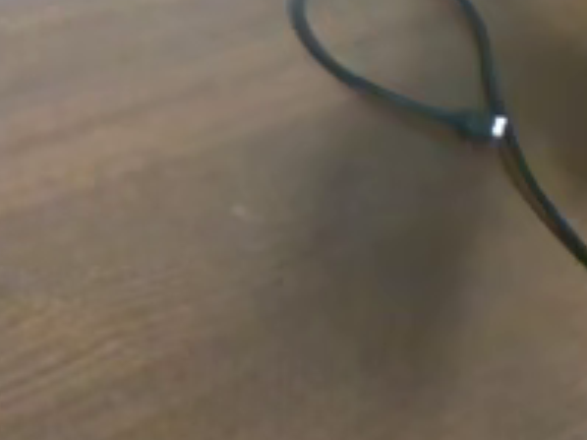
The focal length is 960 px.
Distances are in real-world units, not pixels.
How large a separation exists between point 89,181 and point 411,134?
0.20 meters

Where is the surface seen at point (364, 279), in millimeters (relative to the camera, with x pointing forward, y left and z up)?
(515, -39, -32)

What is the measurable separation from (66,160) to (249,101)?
11.5 cm

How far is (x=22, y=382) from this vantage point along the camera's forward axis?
1.438 ft

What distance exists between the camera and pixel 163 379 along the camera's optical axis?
45.3 cm

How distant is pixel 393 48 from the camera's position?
0.64 m

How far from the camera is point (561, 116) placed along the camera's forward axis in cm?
63.2

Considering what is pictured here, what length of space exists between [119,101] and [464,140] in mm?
207

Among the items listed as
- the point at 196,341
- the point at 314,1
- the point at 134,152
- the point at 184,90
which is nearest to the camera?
the point at 196,341

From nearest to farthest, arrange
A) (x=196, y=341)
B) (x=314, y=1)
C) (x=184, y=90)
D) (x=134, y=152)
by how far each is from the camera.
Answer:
(x=196, y=341), (x=134, y=152), (x=184, y=90), (x=314, y=1)

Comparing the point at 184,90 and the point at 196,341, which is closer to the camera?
the point at 196,341

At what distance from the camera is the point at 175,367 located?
459 millimetres

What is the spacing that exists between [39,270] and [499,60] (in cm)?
34.2

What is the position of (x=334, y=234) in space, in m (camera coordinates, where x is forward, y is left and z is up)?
(0.528, -0.023, -0.009)

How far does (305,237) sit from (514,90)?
20.5 cm

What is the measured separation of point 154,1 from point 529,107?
247 mm

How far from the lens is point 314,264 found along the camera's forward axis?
1.685ft

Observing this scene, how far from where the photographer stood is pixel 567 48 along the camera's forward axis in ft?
2.23

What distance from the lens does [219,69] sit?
59.1cm

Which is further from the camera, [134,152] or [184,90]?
[184,90]

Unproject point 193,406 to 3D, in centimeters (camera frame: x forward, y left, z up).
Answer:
(44.7, 4.6, -8.7)

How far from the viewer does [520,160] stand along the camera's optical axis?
595mm

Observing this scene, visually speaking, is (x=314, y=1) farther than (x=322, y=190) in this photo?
Yes
